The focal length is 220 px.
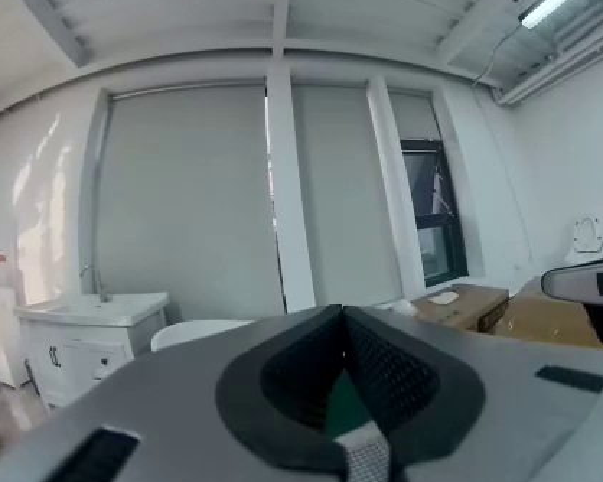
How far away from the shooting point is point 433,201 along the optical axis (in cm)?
205.6

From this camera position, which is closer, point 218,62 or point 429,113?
point 218,62

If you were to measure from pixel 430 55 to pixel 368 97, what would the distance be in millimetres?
864

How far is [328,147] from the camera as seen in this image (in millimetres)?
1746

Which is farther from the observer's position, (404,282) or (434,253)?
(434,253)

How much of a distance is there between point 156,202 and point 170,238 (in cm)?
29.9

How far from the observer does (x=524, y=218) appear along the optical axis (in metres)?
1.83

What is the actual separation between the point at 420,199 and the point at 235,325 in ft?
6.65

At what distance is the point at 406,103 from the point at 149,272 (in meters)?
2.84

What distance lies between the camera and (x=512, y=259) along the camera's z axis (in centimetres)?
178.9

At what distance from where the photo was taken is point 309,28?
1.34m

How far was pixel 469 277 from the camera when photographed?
1.89m

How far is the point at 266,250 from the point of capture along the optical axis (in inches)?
65.54

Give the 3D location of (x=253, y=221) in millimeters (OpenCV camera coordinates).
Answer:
(-364, -141, 1653)

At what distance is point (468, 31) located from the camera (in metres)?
1.05

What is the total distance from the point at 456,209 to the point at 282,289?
192.6 centimetres

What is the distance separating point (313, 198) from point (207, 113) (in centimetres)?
115.4

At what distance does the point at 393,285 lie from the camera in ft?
5.94

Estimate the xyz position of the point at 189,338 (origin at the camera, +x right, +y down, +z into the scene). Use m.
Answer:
(-0.655, 0.575, 1.228)

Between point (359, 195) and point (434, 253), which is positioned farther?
point (434, 253)

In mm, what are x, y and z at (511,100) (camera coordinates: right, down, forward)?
(2743, -1786, 1683)
